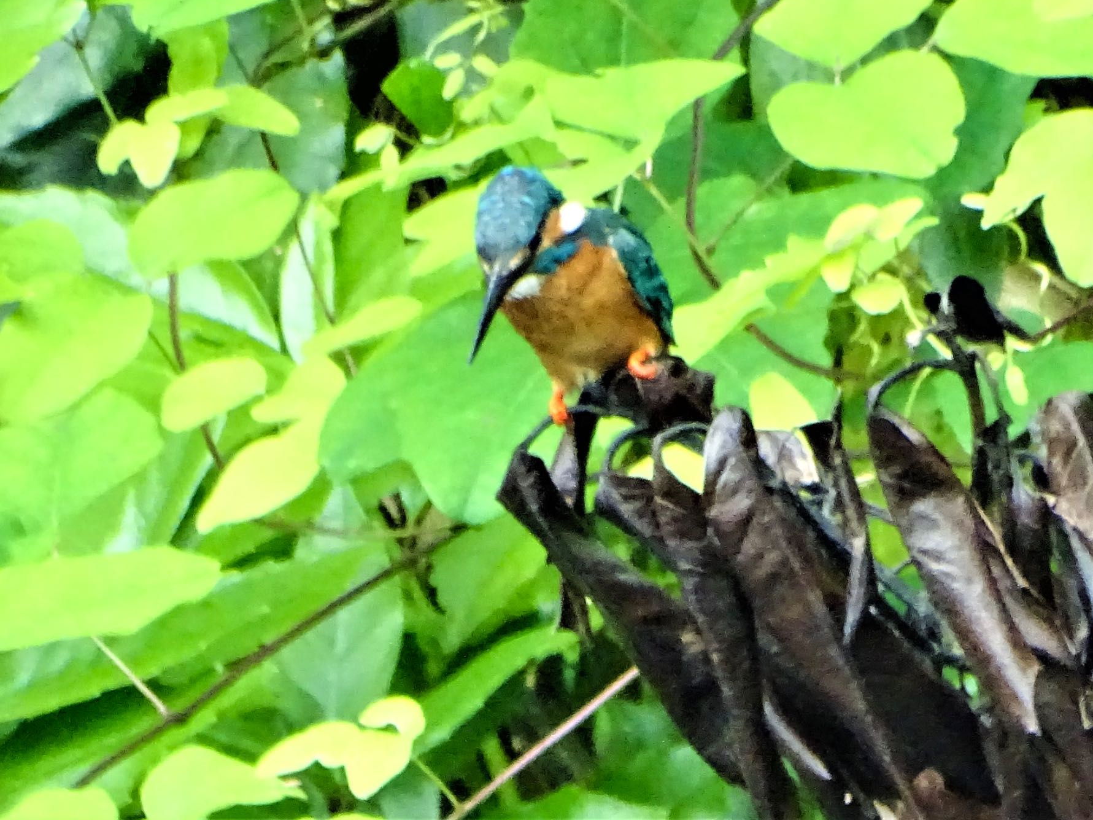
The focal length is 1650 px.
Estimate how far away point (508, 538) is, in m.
0.647
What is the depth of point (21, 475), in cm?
57.8
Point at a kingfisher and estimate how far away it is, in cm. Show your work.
Location: (568, 284)
Endpoints: (490, 181), (644, 378)
Size in the image = sqrt((644 - 490)^2 + (378 - 181)^2) = 250 px
True size ≈ 9.2 cm
Distance = focal length * true size / size in the image = 1650 * 9.2 / 250 = 60.7 cm
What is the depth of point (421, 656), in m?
0.645
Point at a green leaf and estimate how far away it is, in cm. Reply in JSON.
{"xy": [1044, 42], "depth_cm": 52.4}
